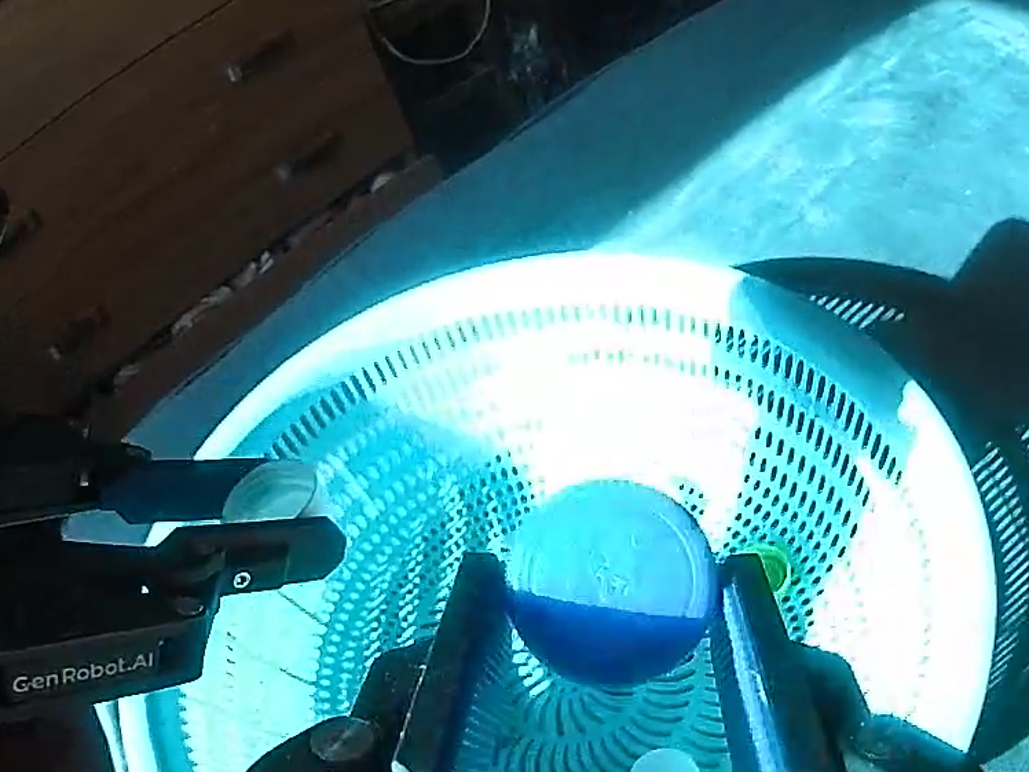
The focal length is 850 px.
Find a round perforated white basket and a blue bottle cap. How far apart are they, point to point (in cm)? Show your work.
Round perforated white basket: pixel (944, 475), depth ≈ 29.8 cm
Blue bottle cap: pixel (611, 580), depth ≈ 11.1 cm
Gap in the image plane ≈ 12.6 cm
Depth gap = 29.8 - 11.1 = 18.7 cm
Straight-line distance = √(gap in the image plane² + depth gap²) = √(12.6² + 18.7²) = 22.5 cm
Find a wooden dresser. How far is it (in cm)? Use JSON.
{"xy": [130, 50], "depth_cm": 93.8}
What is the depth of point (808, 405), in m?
0.38
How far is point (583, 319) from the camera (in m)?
0.43
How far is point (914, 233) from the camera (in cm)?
54.6
